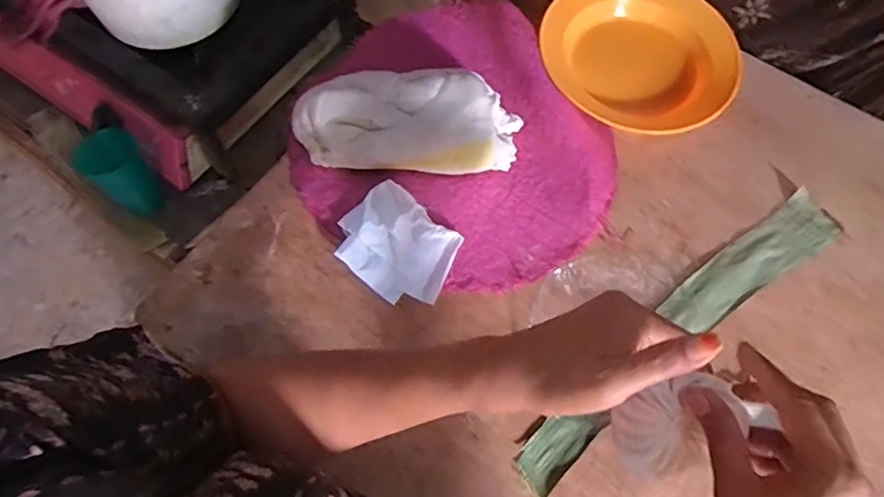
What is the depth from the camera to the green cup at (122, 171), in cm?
76.9
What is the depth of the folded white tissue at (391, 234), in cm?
57.4
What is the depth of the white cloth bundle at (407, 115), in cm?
58.5
